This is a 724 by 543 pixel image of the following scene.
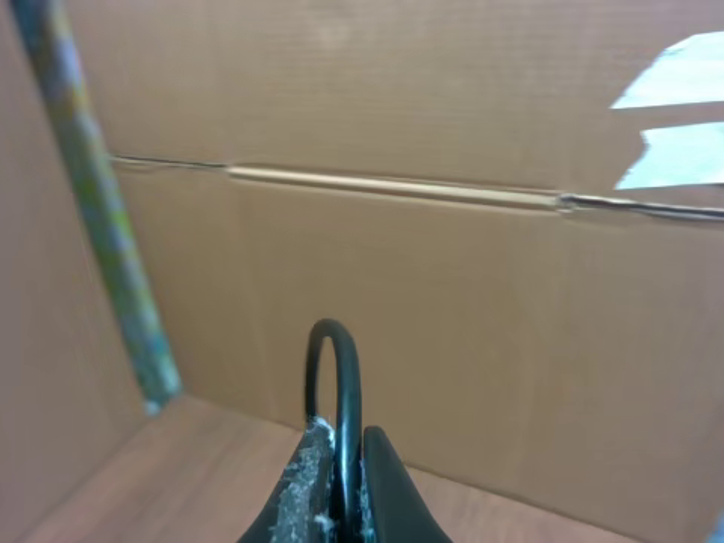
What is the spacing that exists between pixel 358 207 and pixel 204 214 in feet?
0.76

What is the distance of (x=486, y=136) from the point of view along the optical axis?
428 millimetres

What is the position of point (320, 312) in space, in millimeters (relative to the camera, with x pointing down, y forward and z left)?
(54, 636, 54)

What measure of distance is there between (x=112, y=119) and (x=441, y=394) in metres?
0.55

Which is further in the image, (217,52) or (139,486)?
(139,486)

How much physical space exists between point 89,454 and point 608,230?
76.4 centimetres

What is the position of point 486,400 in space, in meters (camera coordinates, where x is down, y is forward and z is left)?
(0.155, 0.591, -0.150)

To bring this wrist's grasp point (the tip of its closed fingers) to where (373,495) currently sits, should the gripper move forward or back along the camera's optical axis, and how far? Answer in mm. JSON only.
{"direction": "back", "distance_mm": 29}

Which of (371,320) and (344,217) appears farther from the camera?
(371,320)

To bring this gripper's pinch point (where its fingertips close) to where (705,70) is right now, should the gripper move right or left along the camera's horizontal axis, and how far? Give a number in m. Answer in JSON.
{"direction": "right", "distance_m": 0.240}

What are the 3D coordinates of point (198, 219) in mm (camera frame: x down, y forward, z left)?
(-69, 648, 217)

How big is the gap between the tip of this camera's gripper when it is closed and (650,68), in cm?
37.8

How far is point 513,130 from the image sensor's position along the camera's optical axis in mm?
415

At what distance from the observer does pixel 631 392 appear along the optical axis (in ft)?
1.64

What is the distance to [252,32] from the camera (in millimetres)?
477

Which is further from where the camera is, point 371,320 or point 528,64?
point 371,320

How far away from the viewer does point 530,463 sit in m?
0.61

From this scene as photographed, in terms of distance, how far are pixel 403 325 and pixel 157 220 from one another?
37.8 cm

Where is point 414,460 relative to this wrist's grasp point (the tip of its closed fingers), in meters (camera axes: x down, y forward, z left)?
(0.237, 0.606, -0.075)

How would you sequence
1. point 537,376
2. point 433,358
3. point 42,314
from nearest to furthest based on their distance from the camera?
point 537,376, point 433,358, point 42,314

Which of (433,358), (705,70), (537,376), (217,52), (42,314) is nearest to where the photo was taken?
(705,70)

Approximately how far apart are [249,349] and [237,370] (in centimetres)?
6.7

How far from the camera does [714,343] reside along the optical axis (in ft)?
1.43

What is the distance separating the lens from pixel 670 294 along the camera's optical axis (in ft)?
1.42

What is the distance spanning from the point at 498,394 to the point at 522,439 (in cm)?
7.2

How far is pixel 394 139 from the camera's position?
1.533ft

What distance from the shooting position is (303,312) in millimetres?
650
